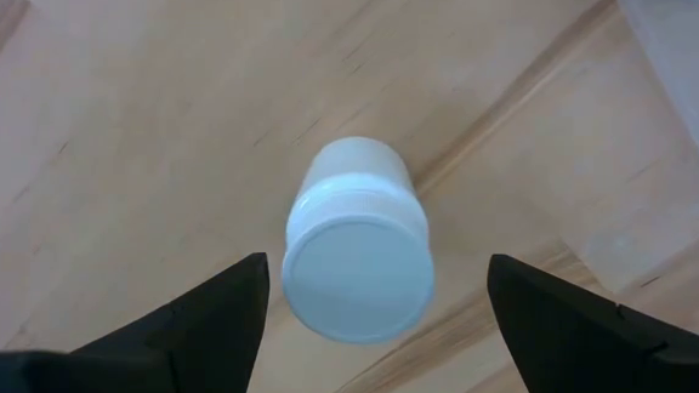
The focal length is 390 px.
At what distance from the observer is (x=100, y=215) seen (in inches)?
6.58

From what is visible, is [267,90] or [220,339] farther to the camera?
[267,90]

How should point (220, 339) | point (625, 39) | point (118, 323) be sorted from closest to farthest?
point (220, 339)
point (625, 39)
point (118, 323)

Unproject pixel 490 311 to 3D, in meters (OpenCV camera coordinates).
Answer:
(0.064, 0.052, 0.178)

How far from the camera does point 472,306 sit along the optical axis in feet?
0.584

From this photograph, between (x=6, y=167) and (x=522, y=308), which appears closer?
(x=522, y=308)

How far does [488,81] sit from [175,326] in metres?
0.131

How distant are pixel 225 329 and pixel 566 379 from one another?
67 mm

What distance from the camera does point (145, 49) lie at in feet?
0.475

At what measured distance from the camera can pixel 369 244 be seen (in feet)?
0.297

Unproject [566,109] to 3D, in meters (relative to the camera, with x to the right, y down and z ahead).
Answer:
(0.081, -0.033, 0.148)

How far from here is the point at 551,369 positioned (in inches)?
3.12

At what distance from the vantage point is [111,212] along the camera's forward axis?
166 mm

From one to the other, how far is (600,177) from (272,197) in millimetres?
132

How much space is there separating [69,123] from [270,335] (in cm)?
12.5

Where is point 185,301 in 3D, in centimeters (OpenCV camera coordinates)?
(-3.2, 2.0, 7.5)

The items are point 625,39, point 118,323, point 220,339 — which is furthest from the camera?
point 118,323

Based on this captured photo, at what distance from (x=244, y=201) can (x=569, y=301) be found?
124mm

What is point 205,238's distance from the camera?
0.554ft

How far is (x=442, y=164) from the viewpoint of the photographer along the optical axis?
0.513ft

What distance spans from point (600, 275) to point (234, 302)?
0.160 m

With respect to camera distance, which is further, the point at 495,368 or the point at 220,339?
the point at 495,368

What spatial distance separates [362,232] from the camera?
90mm
